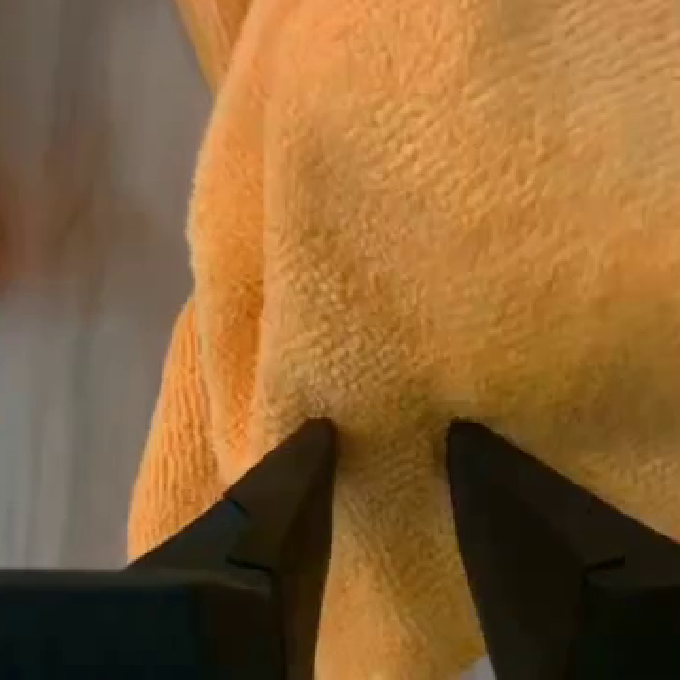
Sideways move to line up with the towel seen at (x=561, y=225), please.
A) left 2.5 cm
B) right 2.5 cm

B) right 2.5 cm

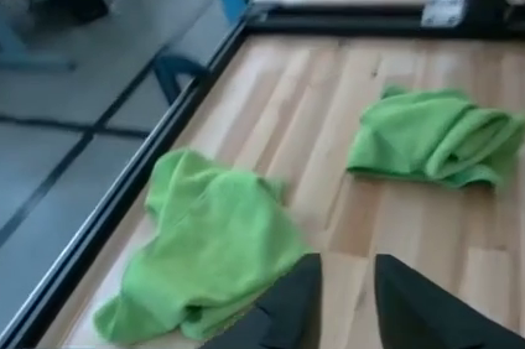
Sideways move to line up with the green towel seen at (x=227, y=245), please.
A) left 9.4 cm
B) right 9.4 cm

A) left 9.4 cm

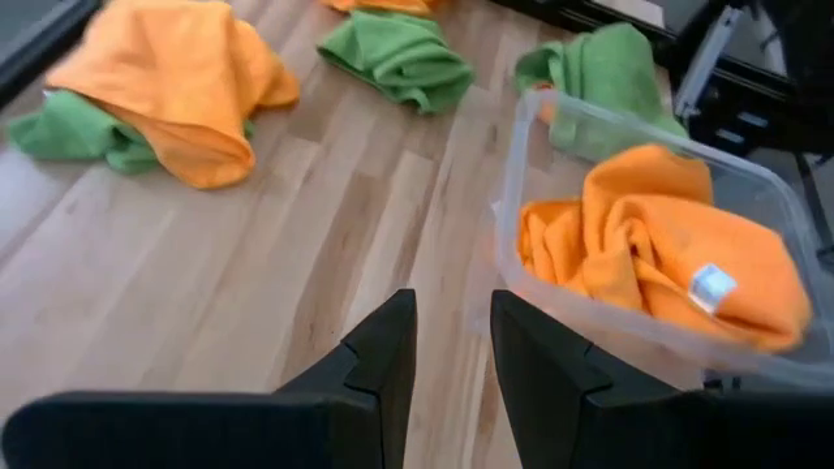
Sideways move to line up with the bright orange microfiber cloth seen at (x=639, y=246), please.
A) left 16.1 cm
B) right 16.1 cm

B) right 16.1 cm

